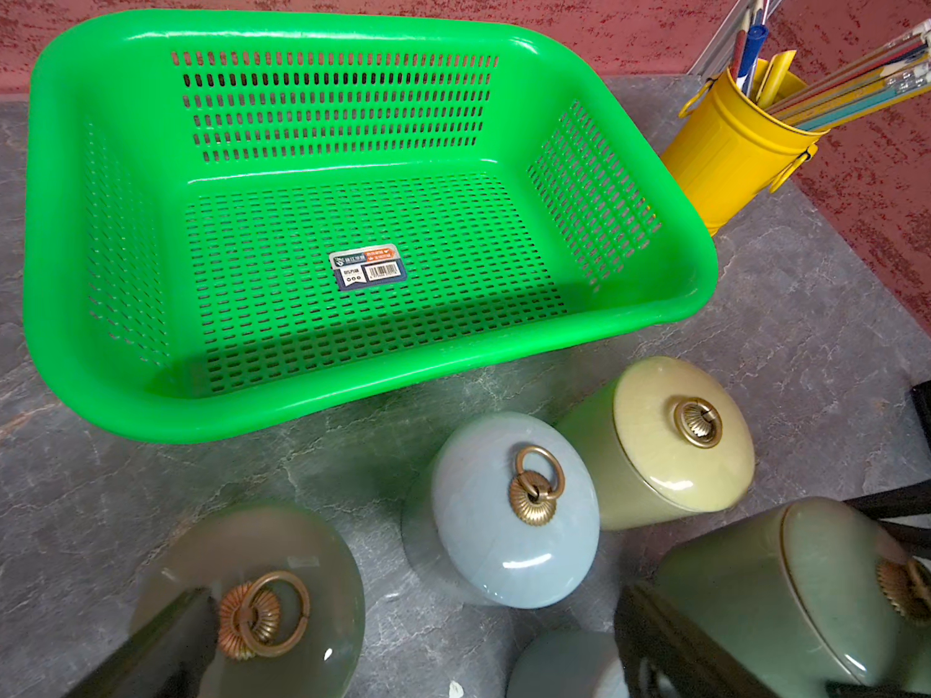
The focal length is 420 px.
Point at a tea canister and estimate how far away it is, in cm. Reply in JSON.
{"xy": [501, 509], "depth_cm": 17.5}
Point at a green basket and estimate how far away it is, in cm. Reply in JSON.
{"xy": [240, 145], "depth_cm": 32.0}
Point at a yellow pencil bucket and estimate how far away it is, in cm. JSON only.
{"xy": [737, 150], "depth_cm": 35.6}
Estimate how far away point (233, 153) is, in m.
0.322
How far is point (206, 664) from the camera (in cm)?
9.2
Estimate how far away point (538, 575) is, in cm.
17.0
